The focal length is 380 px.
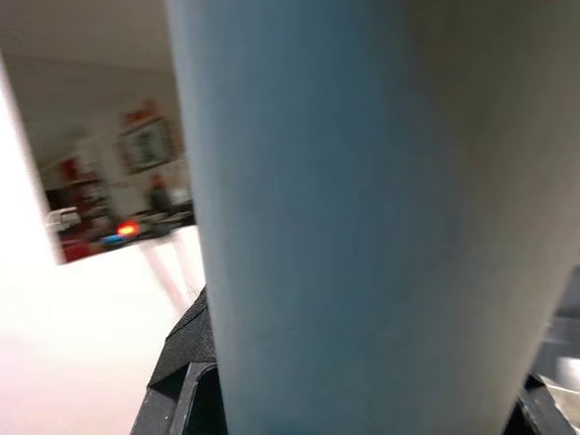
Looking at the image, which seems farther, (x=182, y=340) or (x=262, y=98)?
(x=182, y=340)

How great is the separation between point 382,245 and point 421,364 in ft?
0.065

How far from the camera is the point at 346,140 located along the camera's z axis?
0.043m

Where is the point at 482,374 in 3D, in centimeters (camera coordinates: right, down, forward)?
(2.9, 2.3, 5.6)

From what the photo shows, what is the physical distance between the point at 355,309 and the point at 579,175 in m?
0.032

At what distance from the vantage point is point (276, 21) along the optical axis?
41 millimetres

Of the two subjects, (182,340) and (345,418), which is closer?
(345,418)

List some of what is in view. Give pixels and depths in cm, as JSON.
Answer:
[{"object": "leg", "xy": [354, 206], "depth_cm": 4.5}]

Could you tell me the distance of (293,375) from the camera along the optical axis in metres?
0.056

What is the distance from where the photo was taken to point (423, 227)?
1.75 inches

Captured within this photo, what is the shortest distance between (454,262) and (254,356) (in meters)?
0.033

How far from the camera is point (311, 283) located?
4.9 centimetres

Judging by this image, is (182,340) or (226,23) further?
(182,340)

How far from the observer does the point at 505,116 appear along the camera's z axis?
0.135ft

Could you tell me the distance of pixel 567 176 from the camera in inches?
1.76

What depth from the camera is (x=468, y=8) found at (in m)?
0.037

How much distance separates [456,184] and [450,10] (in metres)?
0.018

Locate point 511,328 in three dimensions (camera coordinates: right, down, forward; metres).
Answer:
(0.031, 0.016, 0.053)
